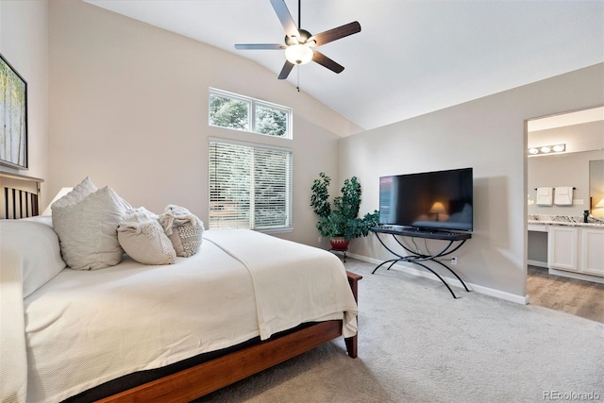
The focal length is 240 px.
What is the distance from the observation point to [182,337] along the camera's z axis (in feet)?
3.80

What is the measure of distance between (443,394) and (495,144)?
288 centimetres

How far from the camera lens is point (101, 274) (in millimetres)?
1320

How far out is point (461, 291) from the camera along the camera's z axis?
3131 mm

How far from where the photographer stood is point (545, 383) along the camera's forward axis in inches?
60.6

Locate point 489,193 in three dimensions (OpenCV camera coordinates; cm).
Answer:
(238, -10, 304)

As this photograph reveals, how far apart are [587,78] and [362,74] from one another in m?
2.48

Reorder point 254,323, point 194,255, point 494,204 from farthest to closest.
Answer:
point 494,204 → point 194,255 → point 254,323

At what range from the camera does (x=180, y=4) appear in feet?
9.78

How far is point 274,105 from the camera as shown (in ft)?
14.8

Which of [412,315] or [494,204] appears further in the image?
[494,204]

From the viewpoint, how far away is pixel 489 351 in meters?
1.87

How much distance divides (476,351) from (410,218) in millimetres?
1942

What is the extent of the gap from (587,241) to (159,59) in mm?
6695

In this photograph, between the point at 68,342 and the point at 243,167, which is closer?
the point at 68,342

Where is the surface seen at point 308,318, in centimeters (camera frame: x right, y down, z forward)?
(4, 76, 157)

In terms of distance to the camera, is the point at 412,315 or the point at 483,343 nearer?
the point at 483,343

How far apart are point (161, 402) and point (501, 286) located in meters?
3.59

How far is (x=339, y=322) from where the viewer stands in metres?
1.76

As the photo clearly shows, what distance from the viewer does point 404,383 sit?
1540 mm

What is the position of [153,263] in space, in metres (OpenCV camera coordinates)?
(-0.93, 0.39, 1.50)

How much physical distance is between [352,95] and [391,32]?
148 centimetres

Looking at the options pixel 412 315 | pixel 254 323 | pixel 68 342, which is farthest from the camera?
pixel 412 315
